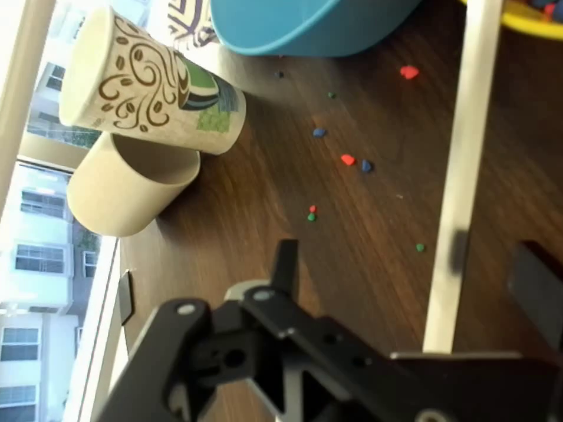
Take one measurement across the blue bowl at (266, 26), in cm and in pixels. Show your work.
Physical size ≈ 10.8 cm
Edge pixels: (214, 27), (395, 27)
Apparent size = 395 − 214 = 181 px
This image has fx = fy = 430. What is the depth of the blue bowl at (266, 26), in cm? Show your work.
Depth = focal length × physical size / apparent size = 430 × 10.8 / 181 = 25.7 cm
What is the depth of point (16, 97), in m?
0.677
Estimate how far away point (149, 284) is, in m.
0.403
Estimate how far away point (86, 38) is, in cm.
29.6
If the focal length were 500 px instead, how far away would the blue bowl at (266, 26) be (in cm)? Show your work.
Depth = focal length × physical size / apparent size = 500 × 10.8 / 181 = 29.8 cm
